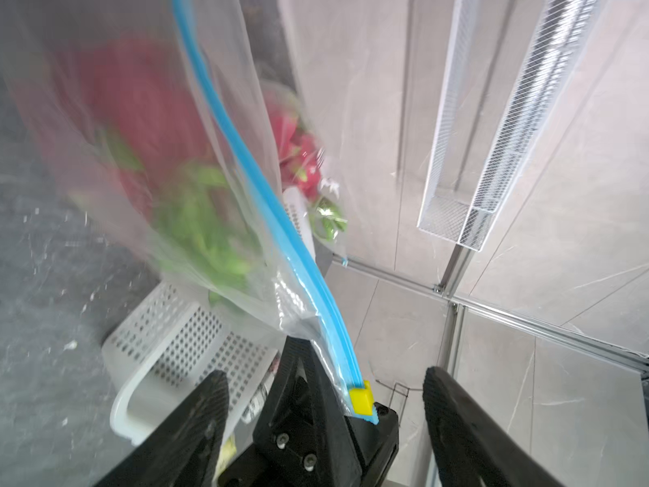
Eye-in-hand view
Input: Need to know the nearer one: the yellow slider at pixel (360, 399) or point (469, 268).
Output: The yellow slider at pixel (360, 399) is closest.
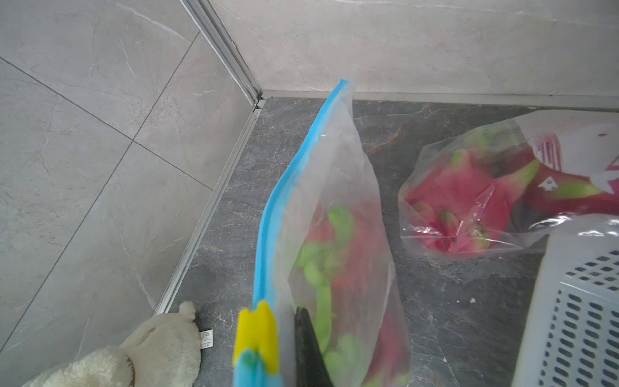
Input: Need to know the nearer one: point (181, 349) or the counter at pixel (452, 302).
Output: The counter at pixel (452, 302) is closest.
